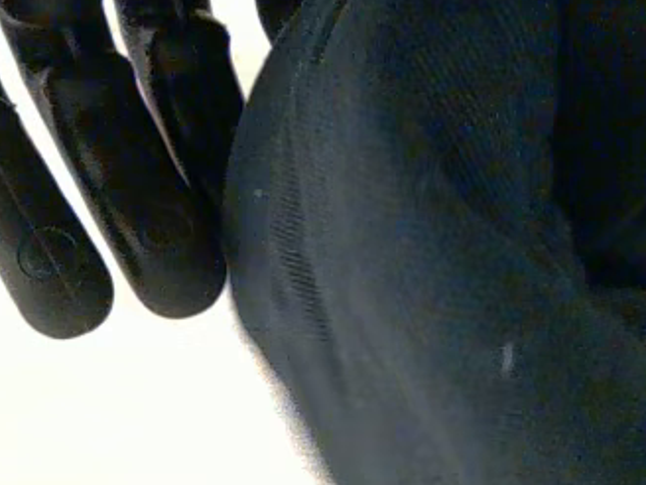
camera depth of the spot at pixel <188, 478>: 24.3in
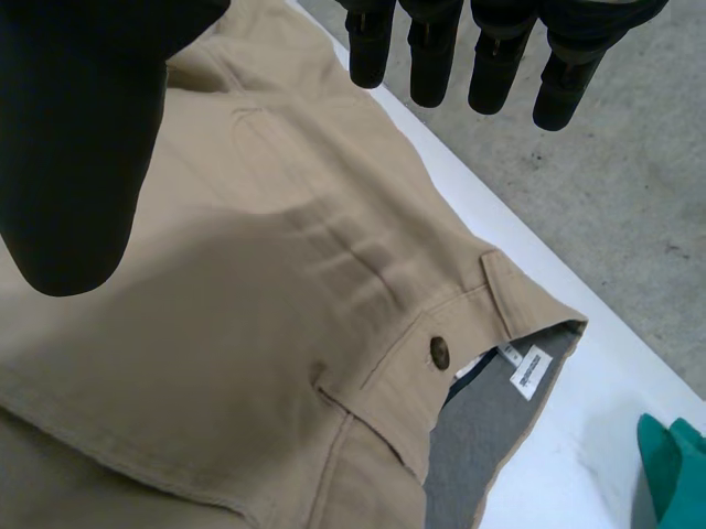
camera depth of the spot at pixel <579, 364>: 14.9in
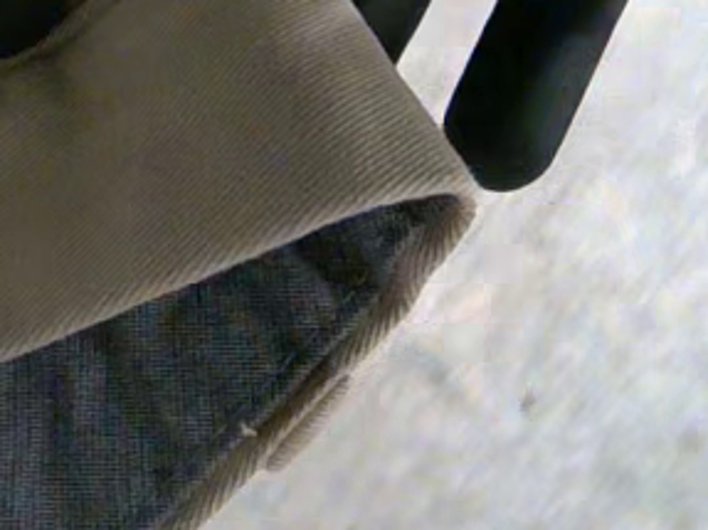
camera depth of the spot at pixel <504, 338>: 26.5in
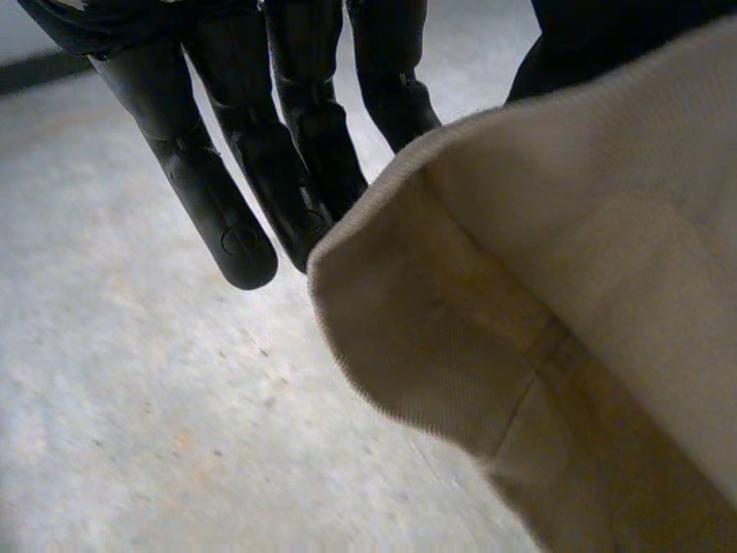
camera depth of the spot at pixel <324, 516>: 24.3in
